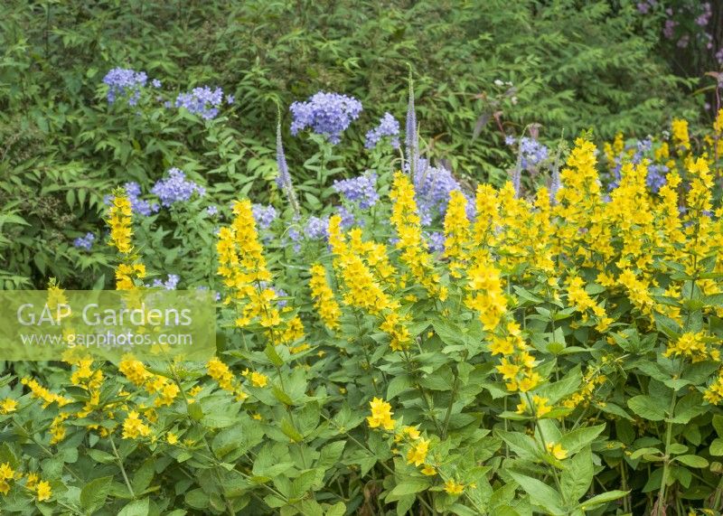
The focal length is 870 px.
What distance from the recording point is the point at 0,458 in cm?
228

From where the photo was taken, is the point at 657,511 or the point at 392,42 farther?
the point at 392,42

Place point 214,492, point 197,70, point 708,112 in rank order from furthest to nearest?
1. point 708,112
2. point 197,70
3. point 214,492

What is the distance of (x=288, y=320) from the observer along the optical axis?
251cm

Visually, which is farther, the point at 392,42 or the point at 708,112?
the point at 708,112

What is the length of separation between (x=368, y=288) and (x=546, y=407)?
0.59 metres

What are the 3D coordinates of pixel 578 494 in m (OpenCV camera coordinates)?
(0.51, 0.55, 2.02)

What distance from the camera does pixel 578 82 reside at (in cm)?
662

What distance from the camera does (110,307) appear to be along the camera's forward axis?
11.0ft

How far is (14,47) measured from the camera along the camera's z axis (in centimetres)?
442

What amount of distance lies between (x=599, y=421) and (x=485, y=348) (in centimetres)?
54

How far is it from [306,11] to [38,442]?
3.74 metres

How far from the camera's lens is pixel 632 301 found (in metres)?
2.59

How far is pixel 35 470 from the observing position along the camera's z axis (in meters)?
2.38

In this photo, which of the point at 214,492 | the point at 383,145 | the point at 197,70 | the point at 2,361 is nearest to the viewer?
the point at 214,492

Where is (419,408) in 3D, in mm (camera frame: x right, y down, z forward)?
(164, 425, 2441)

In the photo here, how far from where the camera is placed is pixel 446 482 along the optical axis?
6.79 feet

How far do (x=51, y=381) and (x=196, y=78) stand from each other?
2.42m

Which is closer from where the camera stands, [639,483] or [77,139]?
[639,483]

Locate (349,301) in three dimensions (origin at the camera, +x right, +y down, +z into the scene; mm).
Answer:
(-33, 118, 2363)

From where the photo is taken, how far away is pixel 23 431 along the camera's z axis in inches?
95.7

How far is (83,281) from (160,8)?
86.0 inches

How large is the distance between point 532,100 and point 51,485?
456 cm
